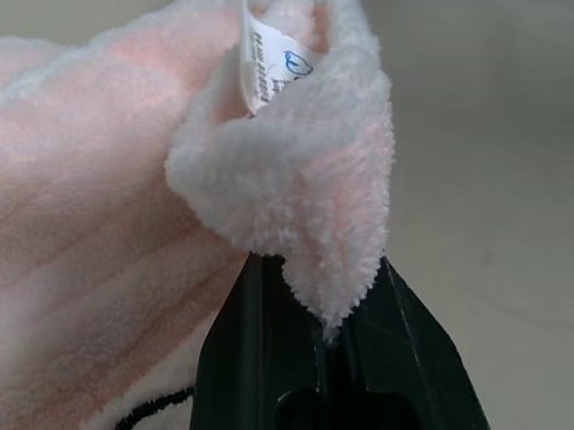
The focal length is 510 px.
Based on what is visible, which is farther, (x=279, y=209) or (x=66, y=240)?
(x=66, y=240)

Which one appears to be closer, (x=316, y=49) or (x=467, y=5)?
(x=316, y=49)

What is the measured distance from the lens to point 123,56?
0.11 metres

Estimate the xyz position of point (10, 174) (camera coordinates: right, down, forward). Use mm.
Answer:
(-52, -8, 93)

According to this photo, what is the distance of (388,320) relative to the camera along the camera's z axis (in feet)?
0.21

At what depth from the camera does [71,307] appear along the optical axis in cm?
9.4

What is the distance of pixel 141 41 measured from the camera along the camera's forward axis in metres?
0.11

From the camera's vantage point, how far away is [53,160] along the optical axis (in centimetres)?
9.4

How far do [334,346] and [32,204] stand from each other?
6.5 centimetres

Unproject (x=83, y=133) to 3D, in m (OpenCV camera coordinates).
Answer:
(-0.040, -0.016, 0.097)

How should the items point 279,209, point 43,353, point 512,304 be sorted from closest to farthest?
point 279,209 → point 43,353 → point 512,304

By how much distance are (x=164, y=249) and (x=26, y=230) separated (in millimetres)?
27

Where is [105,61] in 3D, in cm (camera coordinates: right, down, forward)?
(-3.9, -3.3, 10.6)

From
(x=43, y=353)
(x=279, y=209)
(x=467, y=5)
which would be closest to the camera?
(x=279, y=209)

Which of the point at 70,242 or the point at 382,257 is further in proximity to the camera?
the point at 70,242

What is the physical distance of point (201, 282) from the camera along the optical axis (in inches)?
3.84

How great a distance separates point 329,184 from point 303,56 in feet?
0.14

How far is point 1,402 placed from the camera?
8.9 cm

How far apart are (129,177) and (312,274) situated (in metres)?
0.05

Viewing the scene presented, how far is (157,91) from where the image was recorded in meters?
0.10

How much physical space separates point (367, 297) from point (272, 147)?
0.076 ft

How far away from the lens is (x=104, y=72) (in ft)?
0.34

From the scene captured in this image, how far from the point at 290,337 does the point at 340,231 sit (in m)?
0.01
